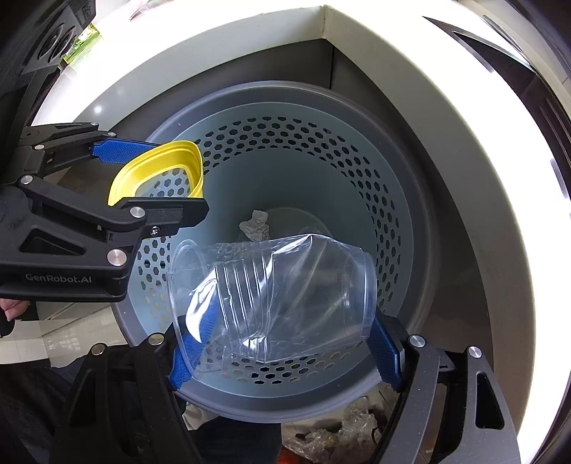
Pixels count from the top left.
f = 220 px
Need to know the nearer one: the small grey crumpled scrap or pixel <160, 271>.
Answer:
pixel <160, 271>
